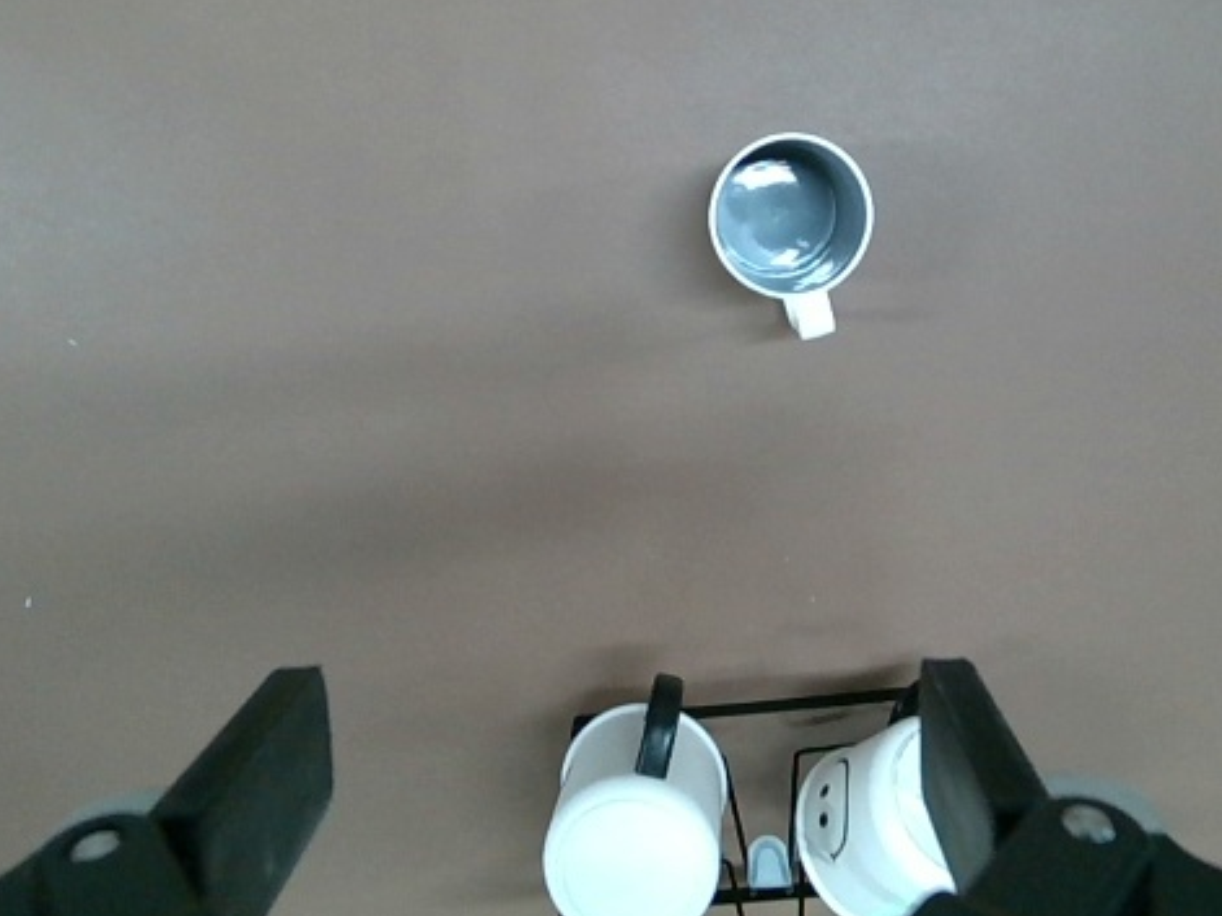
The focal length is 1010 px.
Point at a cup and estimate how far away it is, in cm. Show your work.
Position in the image: (629, 857)
Edge pixels: (559, 798), (721, 813)
Span in pixels = sqrt((721 - 559)**2 + (813 - 798)**2) = 163 px
Physical span ~ 8.2 cm
Distance = focal length * physical span / span in pixels = 1010 * 8.2 / 163 = 50.8 cm
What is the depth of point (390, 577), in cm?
62.9
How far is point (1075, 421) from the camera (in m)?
0.61
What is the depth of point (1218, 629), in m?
0.62
